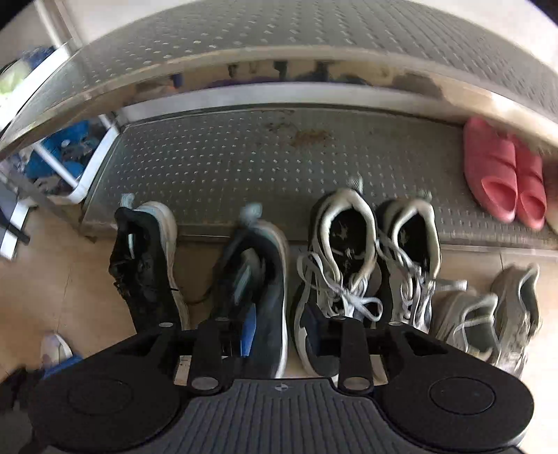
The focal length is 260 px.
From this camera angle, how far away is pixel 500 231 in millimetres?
318

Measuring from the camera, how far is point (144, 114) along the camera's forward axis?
51.0 centimetres

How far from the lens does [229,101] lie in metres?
0.486

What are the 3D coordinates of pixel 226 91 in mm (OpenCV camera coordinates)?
(-118, -317, 464)

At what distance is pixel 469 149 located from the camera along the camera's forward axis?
0.369 metres

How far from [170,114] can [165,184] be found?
222mm

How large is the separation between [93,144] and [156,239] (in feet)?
1.280

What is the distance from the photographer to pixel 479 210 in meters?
0.343

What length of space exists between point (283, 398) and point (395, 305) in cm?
23.3

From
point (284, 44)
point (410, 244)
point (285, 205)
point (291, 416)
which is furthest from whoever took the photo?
point (285, 205)

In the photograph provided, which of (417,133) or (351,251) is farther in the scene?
(417,133)

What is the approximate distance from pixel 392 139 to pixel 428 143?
7.6 cm

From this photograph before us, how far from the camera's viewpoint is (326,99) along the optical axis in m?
0.461

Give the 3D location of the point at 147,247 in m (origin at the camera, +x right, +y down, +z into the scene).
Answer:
(-0.173, 0.005, 0.297)

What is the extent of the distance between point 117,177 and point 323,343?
0.542 meters

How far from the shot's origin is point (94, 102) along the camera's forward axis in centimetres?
14.3

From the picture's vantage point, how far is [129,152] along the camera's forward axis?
479 mm

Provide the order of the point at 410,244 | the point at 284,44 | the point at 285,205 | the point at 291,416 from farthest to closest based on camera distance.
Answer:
the point at 285,205 > the point at 410,244 > the point at 284,44 > the point at 291,416

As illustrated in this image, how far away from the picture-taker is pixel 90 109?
149 millimetres

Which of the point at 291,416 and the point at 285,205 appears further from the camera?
the point at 285,205

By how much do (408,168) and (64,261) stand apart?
2.456 ft

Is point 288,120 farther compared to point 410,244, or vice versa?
point 288,120

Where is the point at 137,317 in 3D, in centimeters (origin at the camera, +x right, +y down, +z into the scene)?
(-19.5, 9.8, 29.5)
